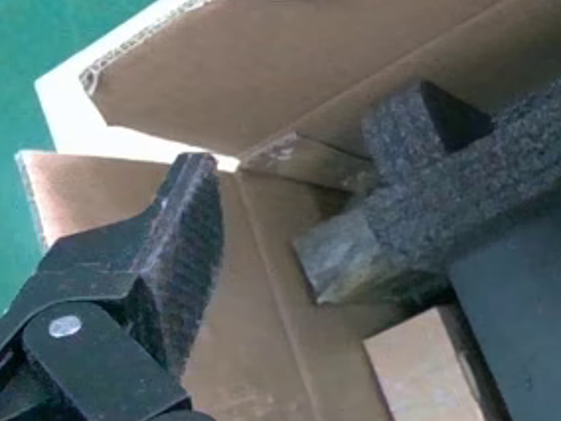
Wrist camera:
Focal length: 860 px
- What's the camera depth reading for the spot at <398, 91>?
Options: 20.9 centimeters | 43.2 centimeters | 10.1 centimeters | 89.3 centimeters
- 43.2 centimeters
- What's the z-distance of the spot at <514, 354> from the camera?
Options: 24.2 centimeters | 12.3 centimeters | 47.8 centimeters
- 47.8 centimeters
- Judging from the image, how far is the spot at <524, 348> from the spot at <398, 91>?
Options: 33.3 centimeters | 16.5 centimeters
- 16.5 centimeters
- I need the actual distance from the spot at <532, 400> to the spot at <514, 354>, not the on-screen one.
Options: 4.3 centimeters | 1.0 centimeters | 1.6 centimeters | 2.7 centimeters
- 2.7 centimeters
